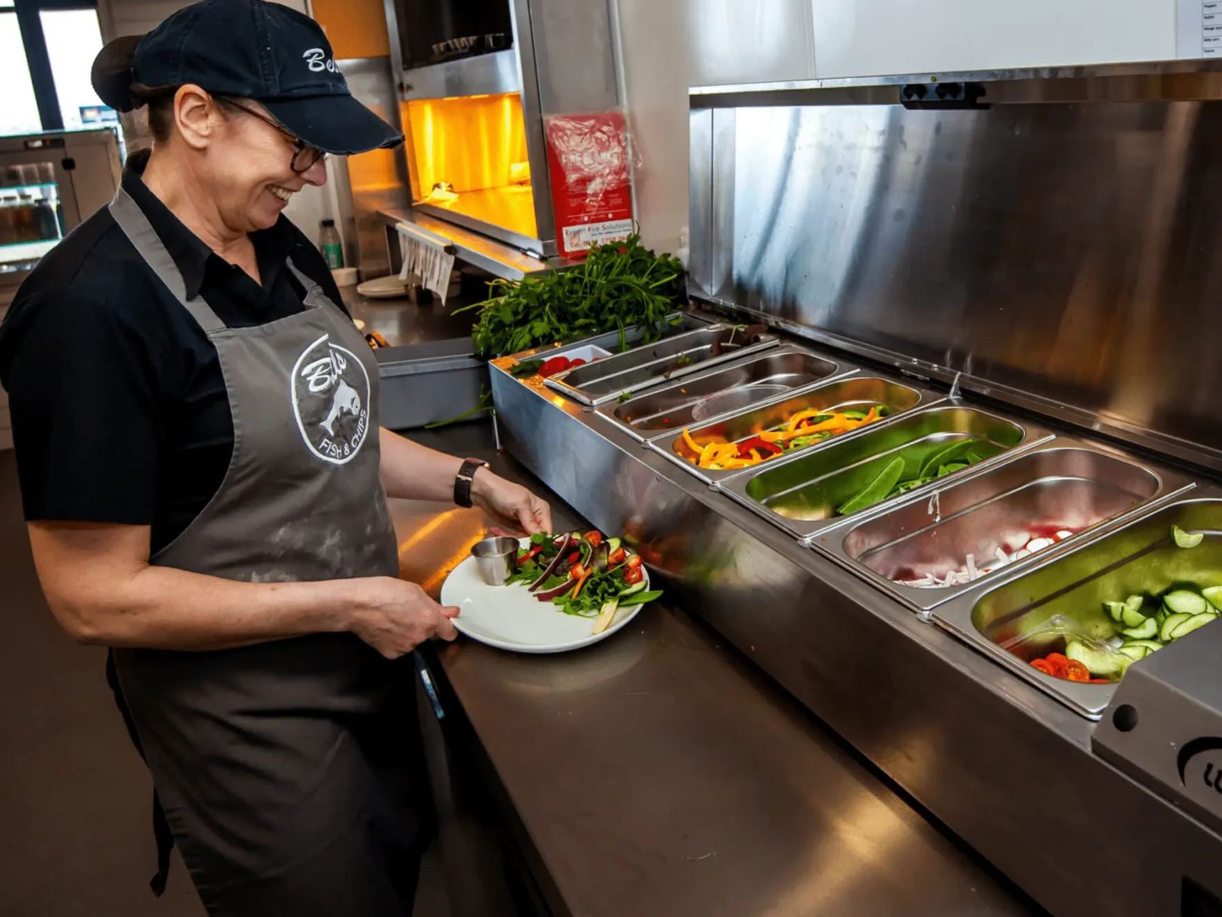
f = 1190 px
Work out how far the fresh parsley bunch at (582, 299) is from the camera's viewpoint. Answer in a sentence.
Its depth is about 173.4 cm.
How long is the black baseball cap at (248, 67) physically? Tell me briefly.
close to 23.8 cm
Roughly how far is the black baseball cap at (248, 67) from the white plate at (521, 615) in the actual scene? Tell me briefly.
Around 55.6 cm.
